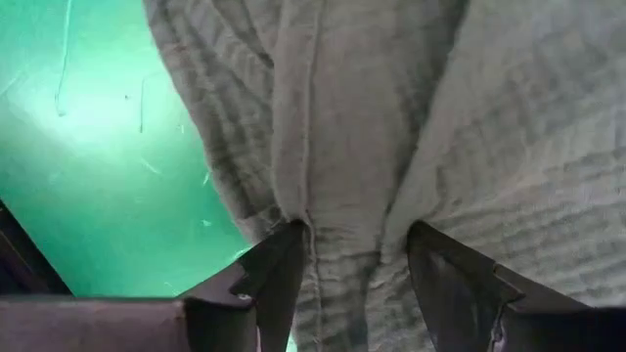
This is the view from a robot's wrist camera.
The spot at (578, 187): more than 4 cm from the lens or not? yep
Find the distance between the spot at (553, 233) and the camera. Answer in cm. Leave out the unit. 10.1
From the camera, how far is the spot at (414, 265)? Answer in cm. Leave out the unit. 9.6
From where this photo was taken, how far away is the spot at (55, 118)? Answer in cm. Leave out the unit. 9.9
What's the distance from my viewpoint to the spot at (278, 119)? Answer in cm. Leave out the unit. 9.4
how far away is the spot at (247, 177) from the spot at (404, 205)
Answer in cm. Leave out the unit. 5.1
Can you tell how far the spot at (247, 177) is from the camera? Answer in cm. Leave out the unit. 10.3
